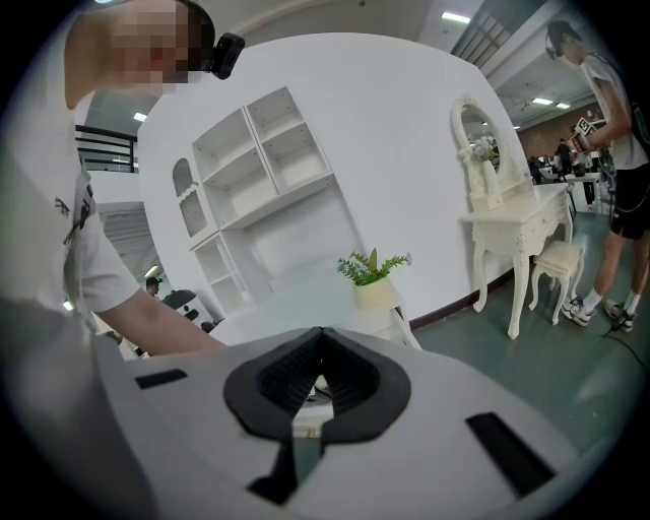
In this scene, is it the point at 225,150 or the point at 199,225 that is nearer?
the point at 199,225

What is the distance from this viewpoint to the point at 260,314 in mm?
748

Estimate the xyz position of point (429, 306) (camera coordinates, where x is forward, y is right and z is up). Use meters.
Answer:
(1.047, 0.835, -0.414)

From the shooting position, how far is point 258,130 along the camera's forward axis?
711 mm

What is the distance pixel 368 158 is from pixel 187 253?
171.5 centimetres

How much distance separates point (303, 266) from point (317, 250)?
155mm

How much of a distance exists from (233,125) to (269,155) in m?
0.399

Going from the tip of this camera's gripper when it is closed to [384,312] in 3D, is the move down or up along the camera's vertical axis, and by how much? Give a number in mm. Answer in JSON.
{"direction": "down", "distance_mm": 142}

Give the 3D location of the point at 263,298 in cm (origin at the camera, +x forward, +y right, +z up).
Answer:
(94.8, -39.8, -28.8)

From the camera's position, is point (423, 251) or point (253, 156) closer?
point (253, 156)

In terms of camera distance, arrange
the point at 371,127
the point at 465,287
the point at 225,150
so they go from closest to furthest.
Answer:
the point at 371,127 → the point at 225,150 → the point at 465,287

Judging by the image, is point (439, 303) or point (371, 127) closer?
point (371, 127)

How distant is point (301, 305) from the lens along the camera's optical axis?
679mm

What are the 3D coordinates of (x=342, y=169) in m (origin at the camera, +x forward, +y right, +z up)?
(0.872, 0.115, 0.527)

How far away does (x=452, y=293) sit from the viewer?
100.3cm

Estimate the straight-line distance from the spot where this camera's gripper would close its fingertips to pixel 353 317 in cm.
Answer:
36.6

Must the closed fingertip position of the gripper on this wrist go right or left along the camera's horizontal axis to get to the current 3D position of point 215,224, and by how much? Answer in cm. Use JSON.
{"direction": "left", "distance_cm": 60.5}

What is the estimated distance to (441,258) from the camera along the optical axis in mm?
946

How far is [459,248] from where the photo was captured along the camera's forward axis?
916mm

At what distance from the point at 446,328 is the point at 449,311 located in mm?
147

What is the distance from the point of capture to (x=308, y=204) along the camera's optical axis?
3.197 ft

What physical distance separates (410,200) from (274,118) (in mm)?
1071

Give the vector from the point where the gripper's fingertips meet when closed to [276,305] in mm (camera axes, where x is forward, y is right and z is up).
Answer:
(686, -252, -225)

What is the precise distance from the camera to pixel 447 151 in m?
0.770

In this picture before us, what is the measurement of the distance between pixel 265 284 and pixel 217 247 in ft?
1.560

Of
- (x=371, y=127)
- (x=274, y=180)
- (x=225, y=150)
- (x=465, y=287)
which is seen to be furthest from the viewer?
(x=465, y=287)

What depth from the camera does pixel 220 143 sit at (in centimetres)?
81.7
